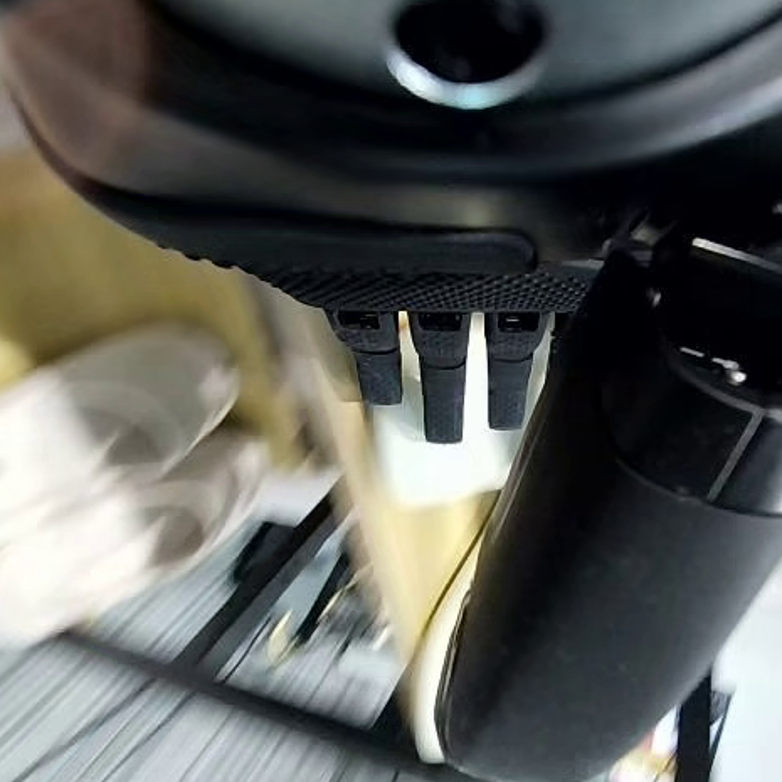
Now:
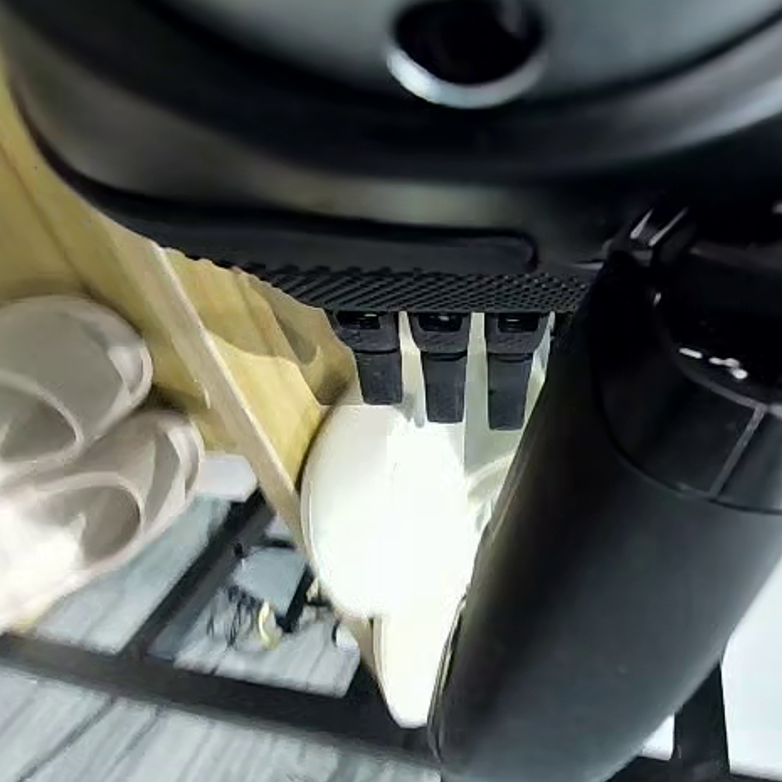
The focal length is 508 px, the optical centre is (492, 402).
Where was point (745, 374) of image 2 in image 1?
on the gripper
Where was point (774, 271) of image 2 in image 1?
on the gripper
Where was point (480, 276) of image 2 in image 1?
on the gripper
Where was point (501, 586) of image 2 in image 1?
on the gripper
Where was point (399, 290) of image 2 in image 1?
on the gripper
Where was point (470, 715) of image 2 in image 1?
on the gripper
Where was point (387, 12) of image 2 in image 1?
on the gripper
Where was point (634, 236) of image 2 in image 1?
on the gripper
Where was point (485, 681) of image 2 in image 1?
on the gripper
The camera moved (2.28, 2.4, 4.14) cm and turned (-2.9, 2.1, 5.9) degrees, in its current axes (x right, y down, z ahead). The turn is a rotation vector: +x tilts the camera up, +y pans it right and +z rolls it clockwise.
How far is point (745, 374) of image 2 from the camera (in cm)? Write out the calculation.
Same point in image 1: it moves with the camera, so can't triangulate
Estimated depth ≈ 5.4 cm
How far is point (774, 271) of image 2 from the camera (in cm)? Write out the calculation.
Same point in image 1: it moves with the camera, so can't triangulate
Estimated depth ≈ 5.3 cm
